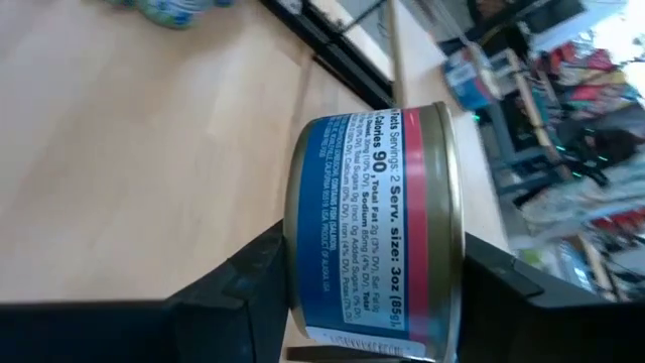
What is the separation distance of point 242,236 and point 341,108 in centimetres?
27.7

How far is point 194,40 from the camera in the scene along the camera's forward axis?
0.34m

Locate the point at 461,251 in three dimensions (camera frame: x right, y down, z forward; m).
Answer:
(0.031, 0.016, 0.076)

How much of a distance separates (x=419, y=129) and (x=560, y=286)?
1.80 inches

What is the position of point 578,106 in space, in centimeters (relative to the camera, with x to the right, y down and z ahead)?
(260.1, -77.6, 334.7)

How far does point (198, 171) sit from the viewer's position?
11.56 inches

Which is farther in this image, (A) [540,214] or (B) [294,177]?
(A) [540,214]

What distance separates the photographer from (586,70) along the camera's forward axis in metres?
3.38

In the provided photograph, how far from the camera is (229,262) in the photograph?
74mm

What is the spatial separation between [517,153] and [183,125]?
3.24 meters

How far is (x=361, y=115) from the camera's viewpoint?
0.325 feet

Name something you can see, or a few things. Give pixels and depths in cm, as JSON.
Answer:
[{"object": "labelled side wall", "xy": [373, 211], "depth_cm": 7.9}]

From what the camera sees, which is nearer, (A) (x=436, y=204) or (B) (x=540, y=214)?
(A) (x=436, y=204)

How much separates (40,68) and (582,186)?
4490mm

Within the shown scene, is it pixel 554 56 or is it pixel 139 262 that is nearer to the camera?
pixel 139 262

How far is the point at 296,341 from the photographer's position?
306 mm

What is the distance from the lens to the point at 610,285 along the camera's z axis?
2291 mm

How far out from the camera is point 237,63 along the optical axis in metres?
0.38
